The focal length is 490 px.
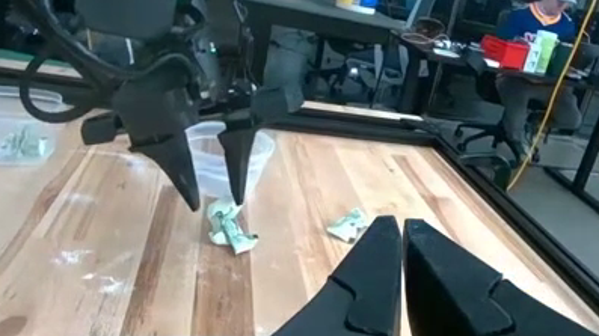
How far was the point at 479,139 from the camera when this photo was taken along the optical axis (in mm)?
3117

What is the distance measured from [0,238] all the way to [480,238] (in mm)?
437

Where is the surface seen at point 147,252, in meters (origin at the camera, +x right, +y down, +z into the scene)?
(-0.121, 0.068, 0.415)

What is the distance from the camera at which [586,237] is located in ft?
7.776

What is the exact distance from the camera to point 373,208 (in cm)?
54.6

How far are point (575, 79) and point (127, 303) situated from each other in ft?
8.473

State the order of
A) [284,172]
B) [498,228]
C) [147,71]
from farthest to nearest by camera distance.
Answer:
[284,172] > [498,228] > [147,71]

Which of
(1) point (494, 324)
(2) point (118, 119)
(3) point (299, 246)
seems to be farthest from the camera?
(3) point (299, 246)

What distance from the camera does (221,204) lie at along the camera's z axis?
1.644 feet

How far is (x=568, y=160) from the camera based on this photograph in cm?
323.8

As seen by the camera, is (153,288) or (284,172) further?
(284,172)

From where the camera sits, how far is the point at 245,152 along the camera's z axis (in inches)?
16.52

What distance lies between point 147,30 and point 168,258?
0.610ft

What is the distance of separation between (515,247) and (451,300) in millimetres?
492

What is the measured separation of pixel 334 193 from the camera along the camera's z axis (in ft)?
1.853

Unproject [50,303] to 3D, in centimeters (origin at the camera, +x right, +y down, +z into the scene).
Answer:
(-16.3, 9.0, 34.8)

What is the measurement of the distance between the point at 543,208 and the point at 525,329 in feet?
9.458

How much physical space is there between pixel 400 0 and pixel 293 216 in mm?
3174

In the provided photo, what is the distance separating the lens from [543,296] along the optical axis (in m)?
0.430

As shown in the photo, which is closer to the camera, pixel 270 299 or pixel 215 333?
pixel 215 333

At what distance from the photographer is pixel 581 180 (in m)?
2.795

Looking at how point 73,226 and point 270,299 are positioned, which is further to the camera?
point 73,226

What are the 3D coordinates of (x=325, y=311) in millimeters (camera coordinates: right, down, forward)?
(4, 19, 66)
